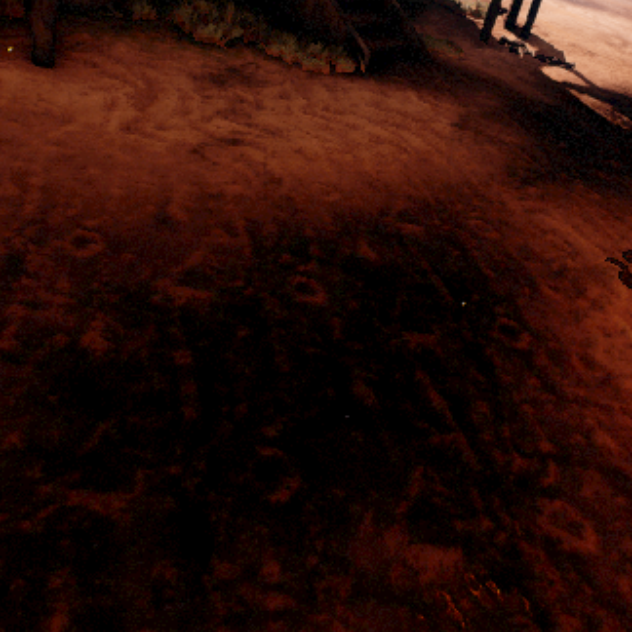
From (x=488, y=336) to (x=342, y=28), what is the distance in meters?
4.24

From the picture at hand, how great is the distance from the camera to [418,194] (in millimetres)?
3888

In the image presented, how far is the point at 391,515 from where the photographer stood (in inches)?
82.0

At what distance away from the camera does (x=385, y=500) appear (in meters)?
2.12

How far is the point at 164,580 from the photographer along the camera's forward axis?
1814 millimetres

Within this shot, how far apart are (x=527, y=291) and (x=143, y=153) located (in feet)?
7.56

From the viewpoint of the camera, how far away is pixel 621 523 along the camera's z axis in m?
2.21

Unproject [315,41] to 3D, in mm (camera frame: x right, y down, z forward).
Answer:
(-16, -2858, 6142)

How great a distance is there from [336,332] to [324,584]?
1.06 m

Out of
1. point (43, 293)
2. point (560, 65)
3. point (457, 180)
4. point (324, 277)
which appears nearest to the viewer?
point (43, 293)

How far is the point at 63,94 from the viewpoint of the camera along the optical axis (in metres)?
3.97

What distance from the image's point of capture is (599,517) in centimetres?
222

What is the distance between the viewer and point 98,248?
2807mm

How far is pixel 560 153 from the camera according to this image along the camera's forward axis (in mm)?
5133

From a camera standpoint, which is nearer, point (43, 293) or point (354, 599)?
point (354, 599)

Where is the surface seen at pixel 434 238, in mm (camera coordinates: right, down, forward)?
(680, -452, 3506)

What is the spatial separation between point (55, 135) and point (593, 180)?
12.9 feet

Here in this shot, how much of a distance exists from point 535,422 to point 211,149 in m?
2.44

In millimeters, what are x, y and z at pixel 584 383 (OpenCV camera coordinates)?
(1197, 287, 2762)

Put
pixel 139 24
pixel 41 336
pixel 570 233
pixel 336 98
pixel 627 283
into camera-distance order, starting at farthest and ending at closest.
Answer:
pixel 139 24 → pixel 336 98 → pixel 570 233 → pixel 627 283 → pixel 41 336

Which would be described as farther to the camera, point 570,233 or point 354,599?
point 570,233

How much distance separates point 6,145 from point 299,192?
1.56 m

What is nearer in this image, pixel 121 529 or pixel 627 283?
pixel 121 529
